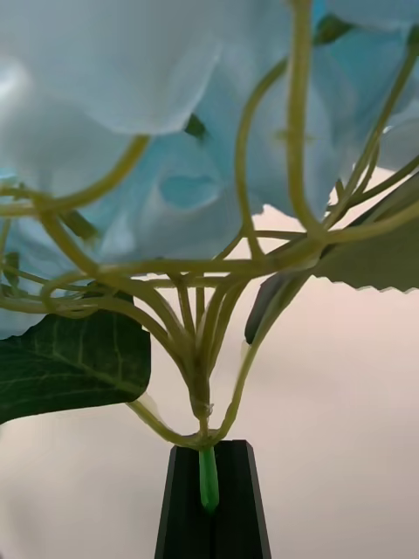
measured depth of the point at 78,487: 0.403 m
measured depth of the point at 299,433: 0.276 m
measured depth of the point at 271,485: 0.279 m
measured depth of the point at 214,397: 0.328 m
